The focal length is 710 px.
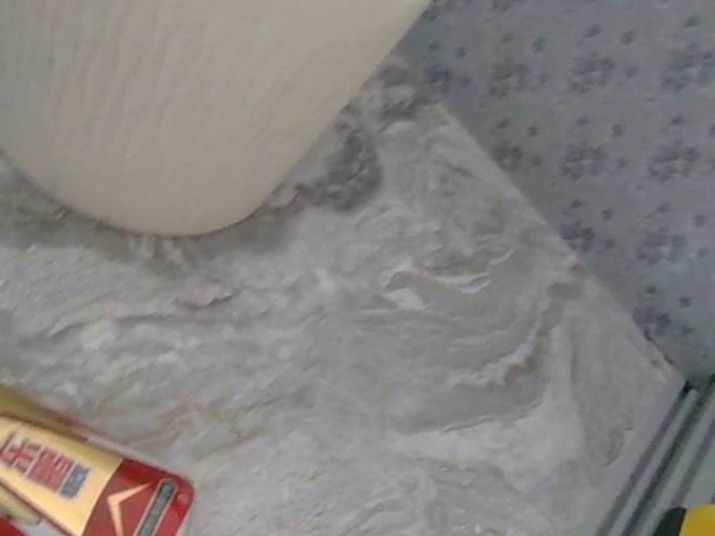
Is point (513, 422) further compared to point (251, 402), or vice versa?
point (513, 422)

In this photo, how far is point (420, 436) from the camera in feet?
1.541

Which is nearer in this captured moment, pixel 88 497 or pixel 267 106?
pixel 88 497

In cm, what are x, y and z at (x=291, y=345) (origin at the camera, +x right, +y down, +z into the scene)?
(-4.3, 5.0, 45.5)

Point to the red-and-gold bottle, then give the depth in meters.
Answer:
(0, 470), 0.265 meters

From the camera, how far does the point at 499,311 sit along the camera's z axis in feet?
1.921

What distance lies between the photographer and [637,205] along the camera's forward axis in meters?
0.720

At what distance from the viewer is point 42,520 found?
264 millimetres

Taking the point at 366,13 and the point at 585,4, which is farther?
the point at 585,4

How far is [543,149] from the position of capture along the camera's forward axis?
0.758 meters

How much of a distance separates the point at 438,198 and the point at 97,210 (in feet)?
1.019

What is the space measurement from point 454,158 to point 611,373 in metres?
0.240

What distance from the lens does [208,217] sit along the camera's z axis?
0.449 meters

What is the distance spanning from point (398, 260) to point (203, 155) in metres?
0.215

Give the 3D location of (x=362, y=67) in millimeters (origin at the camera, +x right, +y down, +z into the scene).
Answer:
(3, -109, 384)

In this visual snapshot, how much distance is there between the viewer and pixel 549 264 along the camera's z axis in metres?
0.660

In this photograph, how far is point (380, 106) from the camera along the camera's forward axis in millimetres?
659

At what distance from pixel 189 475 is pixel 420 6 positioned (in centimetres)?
27.4
